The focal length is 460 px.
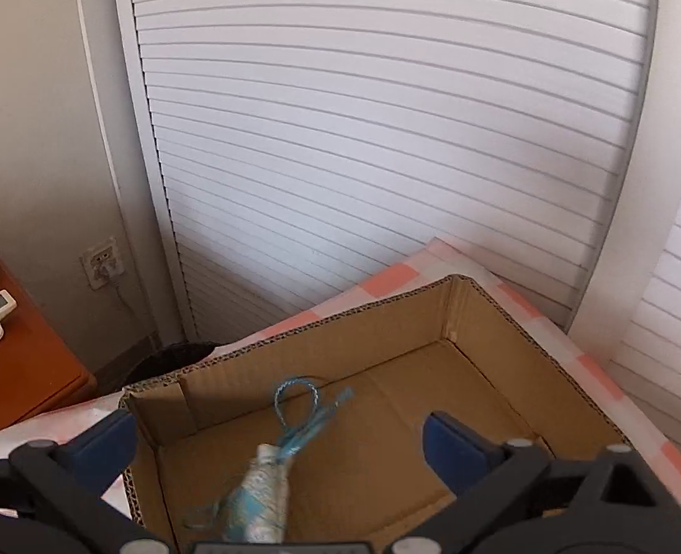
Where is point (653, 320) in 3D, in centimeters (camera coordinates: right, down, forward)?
(28.0, 3.3, 34.1)

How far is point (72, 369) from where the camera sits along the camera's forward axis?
420 millimetres

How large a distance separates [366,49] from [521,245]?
250 millimetres

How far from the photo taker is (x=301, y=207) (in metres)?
0.622

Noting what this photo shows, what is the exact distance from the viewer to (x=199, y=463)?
0.274 m

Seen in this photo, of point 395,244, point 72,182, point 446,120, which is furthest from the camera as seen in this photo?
point 72,182

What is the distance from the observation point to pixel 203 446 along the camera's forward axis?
286 mm

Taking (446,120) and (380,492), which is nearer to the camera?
(380,492)

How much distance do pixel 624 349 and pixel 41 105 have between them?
2.889 ft

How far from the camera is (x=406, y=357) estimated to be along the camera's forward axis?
355mm

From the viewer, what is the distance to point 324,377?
1.066 feet

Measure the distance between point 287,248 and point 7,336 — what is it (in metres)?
0.413

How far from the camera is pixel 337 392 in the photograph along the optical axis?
0.326m

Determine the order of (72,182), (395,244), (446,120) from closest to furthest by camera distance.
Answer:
(446,120), (395,244), (72,182)

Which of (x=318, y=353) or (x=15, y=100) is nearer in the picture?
(x=318, y=353)

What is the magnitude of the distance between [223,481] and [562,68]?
1.335 ft

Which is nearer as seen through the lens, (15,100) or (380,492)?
(380,492)

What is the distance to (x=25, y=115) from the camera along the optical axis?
60.6 cm

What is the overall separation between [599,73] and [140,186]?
31.59 inches

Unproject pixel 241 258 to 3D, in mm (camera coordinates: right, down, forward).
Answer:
(-168, -32, 779)

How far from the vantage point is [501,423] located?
301 millimetres

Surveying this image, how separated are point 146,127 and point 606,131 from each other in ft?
2.368

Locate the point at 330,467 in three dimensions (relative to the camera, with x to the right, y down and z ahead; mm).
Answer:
(-4, 122, 278)
